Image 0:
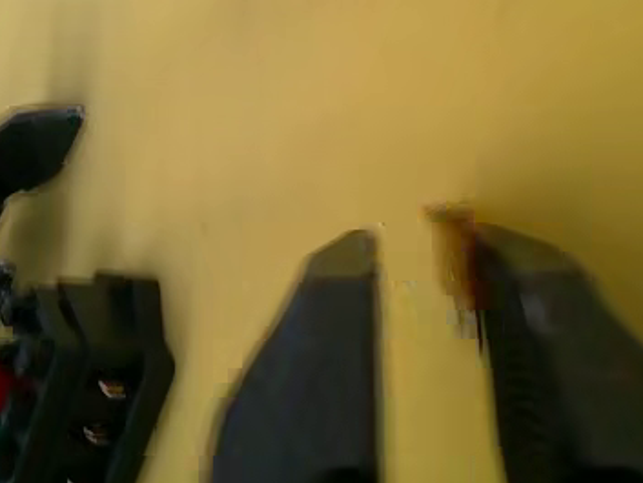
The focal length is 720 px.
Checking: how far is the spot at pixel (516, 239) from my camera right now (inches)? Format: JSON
{"result_in": 3.6}
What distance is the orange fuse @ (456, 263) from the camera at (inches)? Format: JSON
{"result_in": 3.9}
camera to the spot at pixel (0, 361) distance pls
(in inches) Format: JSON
{"result_in": 8.0}
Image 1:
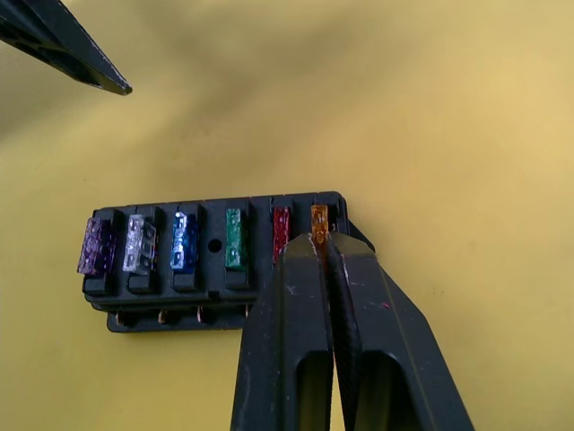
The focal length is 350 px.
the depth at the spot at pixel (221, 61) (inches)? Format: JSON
{"result_in": 7.4}
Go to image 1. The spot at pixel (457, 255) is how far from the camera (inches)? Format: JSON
{"result_in": 5.5}
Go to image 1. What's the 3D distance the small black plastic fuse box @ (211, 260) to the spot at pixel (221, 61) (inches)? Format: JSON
{"result_in": 4.5}
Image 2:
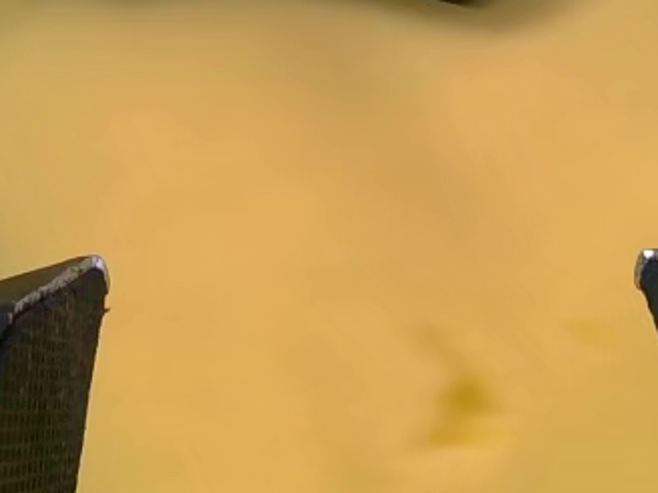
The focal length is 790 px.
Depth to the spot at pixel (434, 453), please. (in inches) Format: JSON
{"result_in": 5.5}
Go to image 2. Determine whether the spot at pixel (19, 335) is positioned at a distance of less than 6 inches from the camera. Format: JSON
{"result": true}
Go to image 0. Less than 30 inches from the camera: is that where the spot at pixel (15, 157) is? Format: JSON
{"result": true}
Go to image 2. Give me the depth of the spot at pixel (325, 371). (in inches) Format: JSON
{"result_in": 6.0}
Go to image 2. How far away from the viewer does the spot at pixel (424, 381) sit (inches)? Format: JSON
{"result_in": 5.8}
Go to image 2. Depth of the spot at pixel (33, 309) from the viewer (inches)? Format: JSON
{"result_in": 3.0}
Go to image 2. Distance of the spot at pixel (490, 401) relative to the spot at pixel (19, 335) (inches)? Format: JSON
{"result_in": 3.6}
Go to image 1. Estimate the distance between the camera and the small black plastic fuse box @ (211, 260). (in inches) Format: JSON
{"result_in": 5.1}
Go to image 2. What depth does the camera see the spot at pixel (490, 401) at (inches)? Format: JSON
{"result_in": 5.6}
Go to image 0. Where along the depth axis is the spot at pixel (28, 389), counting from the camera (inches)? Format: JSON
{"result_in": 7.3}
